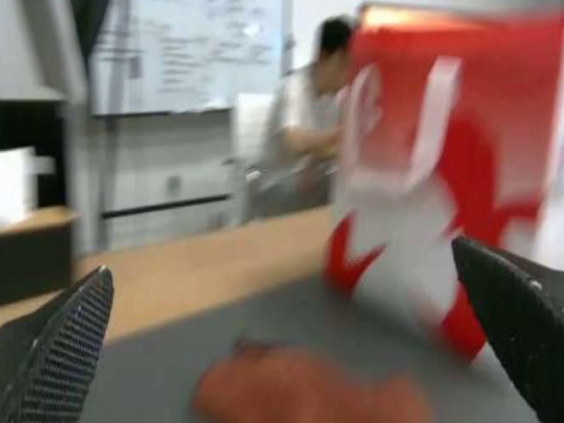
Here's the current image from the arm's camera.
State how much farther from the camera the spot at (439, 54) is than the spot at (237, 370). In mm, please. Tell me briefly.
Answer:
The spot at (439, 54) is farther by 80 mm.
